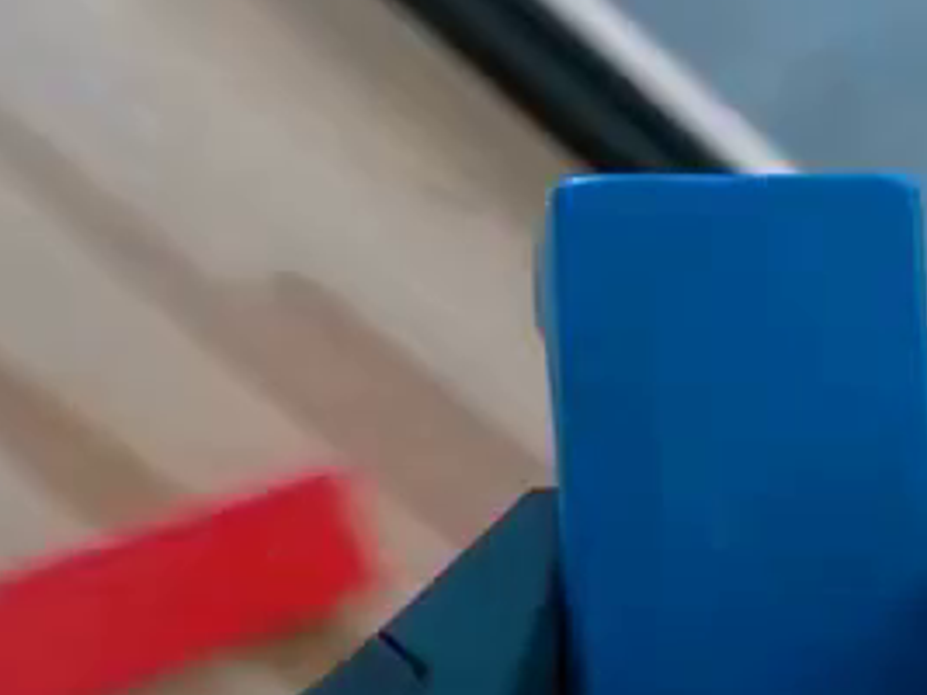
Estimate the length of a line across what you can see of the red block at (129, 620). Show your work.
Actual size: about 2.7 cm
Endpoints: (104, 543), (148, 675)
Apparent size = sqrt((148 - 104)^2 + (675 - 543)^2) = 139 px
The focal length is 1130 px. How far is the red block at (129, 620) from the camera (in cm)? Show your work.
Distance = focal length * actual size / apparent size = 1130 * 2.7 / 139 = 21.9 cm
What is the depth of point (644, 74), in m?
0.313
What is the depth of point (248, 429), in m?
0.253
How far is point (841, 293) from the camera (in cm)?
8.9
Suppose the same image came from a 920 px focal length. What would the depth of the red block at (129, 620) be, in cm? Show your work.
Distance = focal length * actual size / apparent size = 920 * 2.7 / 139 = 17.9 cm
